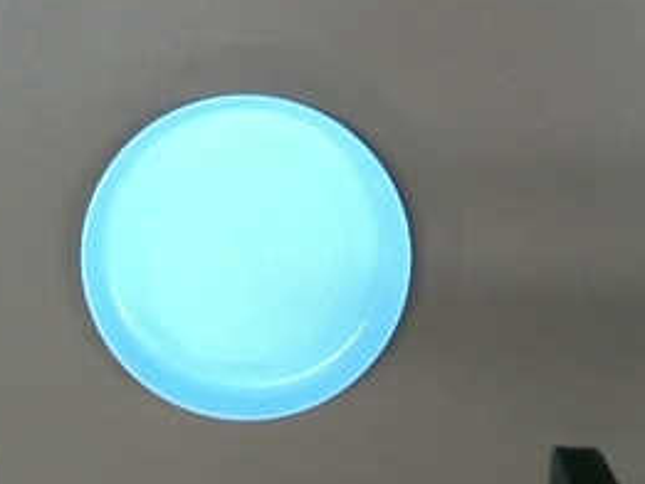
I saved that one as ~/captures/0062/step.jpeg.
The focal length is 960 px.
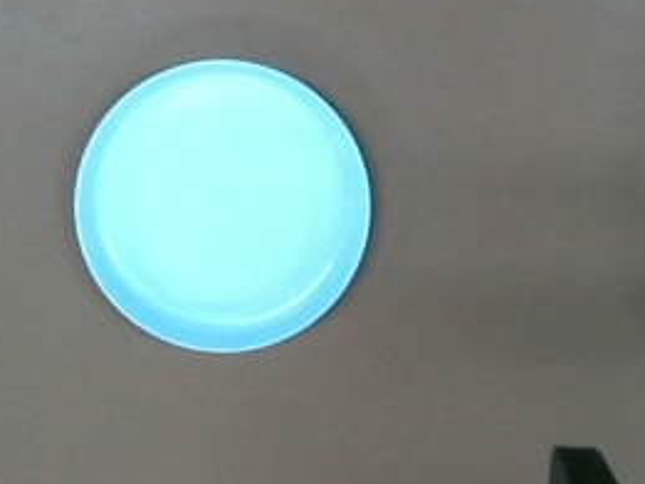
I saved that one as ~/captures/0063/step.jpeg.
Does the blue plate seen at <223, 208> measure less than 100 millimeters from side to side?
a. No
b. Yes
a
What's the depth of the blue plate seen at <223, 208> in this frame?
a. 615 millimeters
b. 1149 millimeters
a
